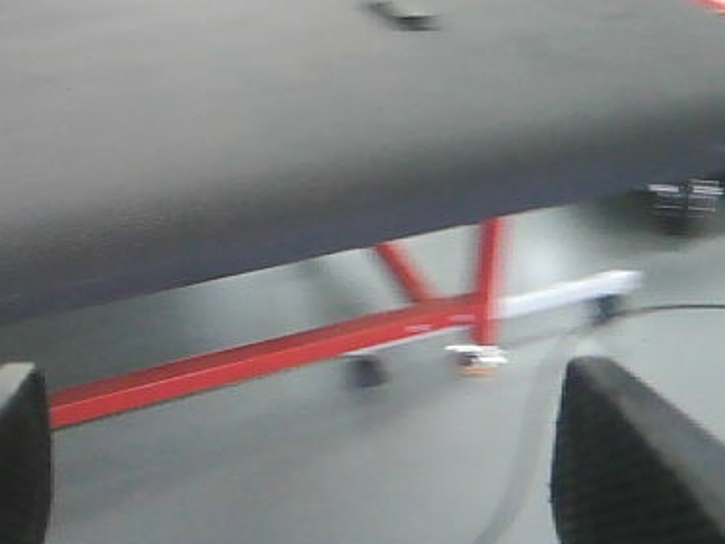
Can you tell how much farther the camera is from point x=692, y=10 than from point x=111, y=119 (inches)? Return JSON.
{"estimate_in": 8.0}
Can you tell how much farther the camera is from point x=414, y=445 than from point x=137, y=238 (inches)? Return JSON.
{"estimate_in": 34.4}
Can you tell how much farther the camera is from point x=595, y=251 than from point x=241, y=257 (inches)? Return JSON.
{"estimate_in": 42.6}
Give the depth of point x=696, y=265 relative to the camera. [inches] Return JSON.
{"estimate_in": 71.3}
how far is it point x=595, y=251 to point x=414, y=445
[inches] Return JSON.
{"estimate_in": 20.7}
